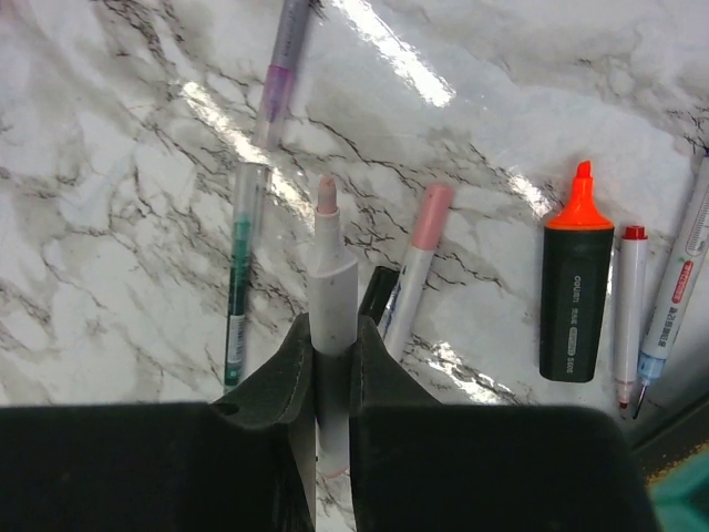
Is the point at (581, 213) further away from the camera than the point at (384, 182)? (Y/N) N
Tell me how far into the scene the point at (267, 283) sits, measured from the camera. Around 241 mm
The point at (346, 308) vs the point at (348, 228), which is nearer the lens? The point at (346, 308)
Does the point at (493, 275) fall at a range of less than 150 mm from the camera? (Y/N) N
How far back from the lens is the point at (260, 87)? Around 216 mm
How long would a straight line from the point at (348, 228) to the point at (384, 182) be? Around 30 mm
